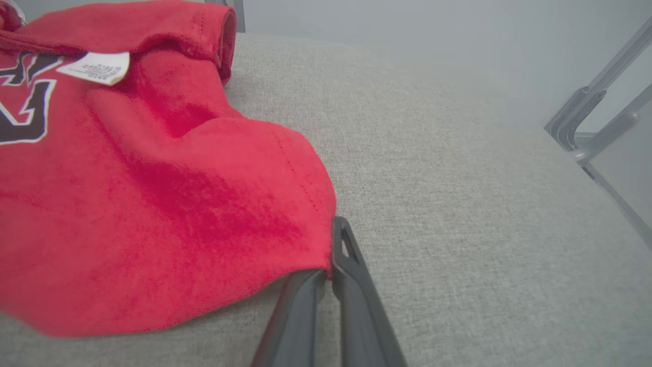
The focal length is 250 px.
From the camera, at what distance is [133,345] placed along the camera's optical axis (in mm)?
80

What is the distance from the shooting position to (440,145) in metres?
0.176

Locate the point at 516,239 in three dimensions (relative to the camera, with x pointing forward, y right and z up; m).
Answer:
(0.136, 0.106, -0.019)

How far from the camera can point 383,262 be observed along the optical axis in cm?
11.3

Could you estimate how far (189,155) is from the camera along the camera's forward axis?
4.19 inches

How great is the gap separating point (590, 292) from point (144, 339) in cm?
20.3

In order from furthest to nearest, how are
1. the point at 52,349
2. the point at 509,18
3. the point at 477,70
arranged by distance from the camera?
1. the point at 509,18
2. the point at 477,70
3. the point at 52,349

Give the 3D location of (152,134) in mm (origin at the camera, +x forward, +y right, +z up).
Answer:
(119, -83, 34)

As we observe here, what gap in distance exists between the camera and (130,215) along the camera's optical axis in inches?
3.91

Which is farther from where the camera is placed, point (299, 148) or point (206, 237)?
point (299, 148)

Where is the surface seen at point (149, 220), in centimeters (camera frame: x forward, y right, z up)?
(10.0, -7.1, -0.7)

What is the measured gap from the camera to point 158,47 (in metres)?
0.137

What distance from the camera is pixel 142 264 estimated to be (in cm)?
9.1

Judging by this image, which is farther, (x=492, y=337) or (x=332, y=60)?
(x=332, y=60)

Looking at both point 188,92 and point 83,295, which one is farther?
point 188,92

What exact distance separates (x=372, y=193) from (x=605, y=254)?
0.150 meters

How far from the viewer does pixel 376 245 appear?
0.385 feet

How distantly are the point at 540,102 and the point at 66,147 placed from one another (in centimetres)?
98.7

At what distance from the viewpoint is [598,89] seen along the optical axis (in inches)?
25.96

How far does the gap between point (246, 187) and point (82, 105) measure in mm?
105

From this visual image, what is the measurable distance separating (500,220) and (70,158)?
8.66 inches

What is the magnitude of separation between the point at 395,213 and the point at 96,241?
129mm

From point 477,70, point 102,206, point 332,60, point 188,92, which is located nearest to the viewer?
point 102,206
